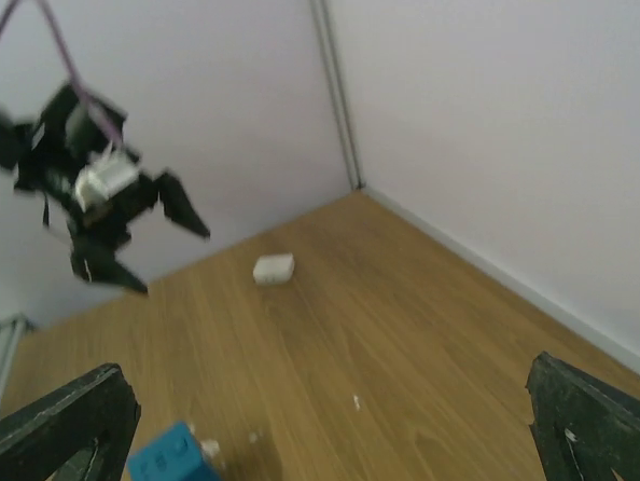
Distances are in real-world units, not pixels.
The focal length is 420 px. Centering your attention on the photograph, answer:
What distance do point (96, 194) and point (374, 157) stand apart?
0.56 metres

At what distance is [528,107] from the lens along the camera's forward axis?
0.44 metres

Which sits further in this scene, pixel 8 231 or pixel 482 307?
pixel 8 231

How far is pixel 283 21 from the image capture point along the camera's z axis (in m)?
0.76

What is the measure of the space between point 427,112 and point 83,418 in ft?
2.01

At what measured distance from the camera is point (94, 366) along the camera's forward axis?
0.64m

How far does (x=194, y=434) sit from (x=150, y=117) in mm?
533

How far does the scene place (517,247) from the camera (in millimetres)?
551

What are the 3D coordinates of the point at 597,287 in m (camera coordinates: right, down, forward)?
(0.307, 0.052, 0.454)

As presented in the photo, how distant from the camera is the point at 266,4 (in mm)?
740

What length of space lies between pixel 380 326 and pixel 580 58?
378 millimetres

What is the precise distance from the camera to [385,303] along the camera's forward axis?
0.61m

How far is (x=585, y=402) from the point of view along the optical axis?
75 millimetres

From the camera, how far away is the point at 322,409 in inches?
19.17

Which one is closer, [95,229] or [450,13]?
[95,229]

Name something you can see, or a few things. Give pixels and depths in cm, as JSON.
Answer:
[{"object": "small white block", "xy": [272, 269], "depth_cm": 71.2}, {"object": "cube", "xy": [172, 466], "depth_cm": 37.3}]

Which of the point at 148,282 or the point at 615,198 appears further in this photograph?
the point at 148,282

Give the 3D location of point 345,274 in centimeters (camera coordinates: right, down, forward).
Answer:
(4.1, 5.5, 68.5)
